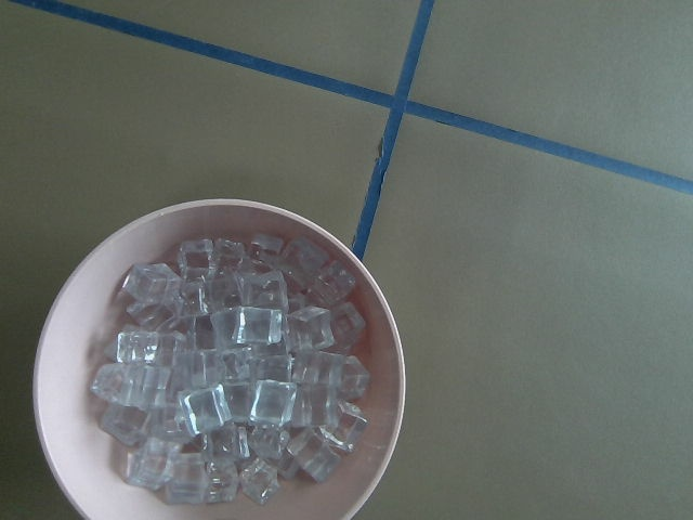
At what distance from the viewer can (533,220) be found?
0.383 meters

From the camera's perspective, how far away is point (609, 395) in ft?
1.233

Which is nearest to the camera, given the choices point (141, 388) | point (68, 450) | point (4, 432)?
point (68, 450)

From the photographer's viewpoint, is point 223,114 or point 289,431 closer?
point 289,431

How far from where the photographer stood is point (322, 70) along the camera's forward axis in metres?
0.386

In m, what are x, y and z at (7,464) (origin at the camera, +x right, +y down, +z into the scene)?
(-0.247, 0.149, 0.360)

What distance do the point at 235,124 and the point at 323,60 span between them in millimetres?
84

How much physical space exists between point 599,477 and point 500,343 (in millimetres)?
122

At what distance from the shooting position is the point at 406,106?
38.6 centimetres

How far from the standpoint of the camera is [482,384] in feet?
1.226

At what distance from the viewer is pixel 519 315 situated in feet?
1.240

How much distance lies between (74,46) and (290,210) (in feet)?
0.687

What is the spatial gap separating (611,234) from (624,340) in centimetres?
8.1

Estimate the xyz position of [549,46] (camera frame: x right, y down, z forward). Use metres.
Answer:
(0.158, -0.167, 0.392)

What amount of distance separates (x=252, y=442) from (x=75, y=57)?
0.315 m

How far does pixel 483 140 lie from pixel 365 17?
13.2 centimetres

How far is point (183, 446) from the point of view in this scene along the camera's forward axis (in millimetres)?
319

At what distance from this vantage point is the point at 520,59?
391mm

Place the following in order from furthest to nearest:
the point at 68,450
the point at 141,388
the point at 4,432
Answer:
the point at 4,432 > the point at 141,388 > the point at 68,450

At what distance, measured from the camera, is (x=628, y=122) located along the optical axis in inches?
15.35

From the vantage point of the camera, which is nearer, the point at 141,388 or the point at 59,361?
the point at 59,361

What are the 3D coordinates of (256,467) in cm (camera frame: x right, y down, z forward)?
(-5.9, 13.5, 32.4)

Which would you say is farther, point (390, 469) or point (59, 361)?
point (390, 469)
